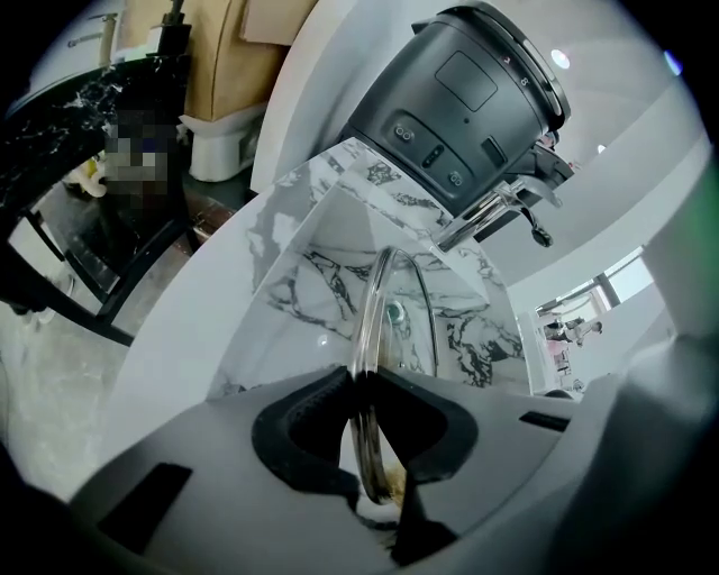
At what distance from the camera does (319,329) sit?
238 mm

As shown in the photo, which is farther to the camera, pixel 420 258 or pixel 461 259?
pixel 461 259

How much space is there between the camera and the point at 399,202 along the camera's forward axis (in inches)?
10.99

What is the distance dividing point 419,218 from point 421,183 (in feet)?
1.135

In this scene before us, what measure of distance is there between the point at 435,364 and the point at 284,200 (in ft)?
1.229

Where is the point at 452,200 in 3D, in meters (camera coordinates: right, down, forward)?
(0.350, -0.318, 0.547)

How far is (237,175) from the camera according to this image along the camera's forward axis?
684 mm

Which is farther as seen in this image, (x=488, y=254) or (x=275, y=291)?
(x=488, y=254)

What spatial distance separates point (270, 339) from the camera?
0.195m

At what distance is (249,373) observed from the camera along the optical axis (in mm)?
164

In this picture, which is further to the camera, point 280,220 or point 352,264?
point 352,264

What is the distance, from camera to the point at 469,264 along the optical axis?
34.5 cm

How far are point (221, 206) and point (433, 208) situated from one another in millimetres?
802

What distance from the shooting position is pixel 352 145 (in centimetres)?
19.5

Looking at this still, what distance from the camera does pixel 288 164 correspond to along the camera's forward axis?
1.843 ft

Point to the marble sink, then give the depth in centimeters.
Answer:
(303, 280), 26.2 centimeters

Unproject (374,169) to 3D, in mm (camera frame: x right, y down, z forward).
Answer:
(26, -187, 240)

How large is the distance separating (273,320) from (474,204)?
0.341 meters
